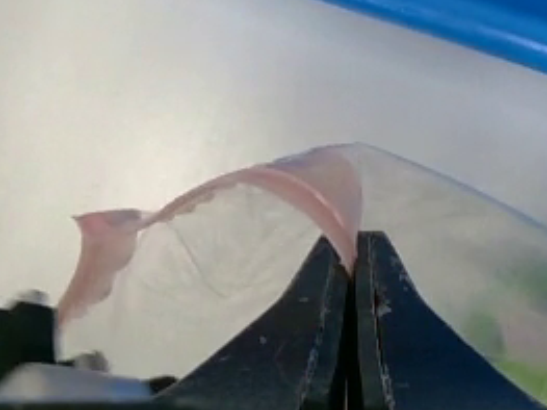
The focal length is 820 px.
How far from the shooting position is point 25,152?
49.4 centimetres

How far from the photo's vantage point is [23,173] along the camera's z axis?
49.4cm

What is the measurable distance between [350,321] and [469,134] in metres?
0.314

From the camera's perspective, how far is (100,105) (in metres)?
0.480

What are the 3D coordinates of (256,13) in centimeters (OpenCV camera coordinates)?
(-0.9, -10.6, 45.0)

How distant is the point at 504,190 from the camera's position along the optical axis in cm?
39.2

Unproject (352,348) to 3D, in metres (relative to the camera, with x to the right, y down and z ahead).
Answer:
(0.010, 0.017, 0.099)

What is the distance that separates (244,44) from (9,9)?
159 mm

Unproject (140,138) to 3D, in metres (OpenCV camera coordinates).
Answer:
(-0.073, -0.038, 0.469)

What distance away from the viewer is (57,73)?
1.616ft

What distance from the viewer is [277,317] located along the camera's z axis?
0.103m

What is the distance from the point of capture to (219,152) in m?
0.450

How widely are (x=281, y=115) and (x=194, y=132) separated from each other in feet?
0.169

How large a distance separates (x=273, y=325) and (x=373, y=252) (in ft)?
0.110

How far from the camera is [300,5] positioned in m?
0.441

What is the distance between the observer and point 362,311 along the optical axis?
105 millimetres
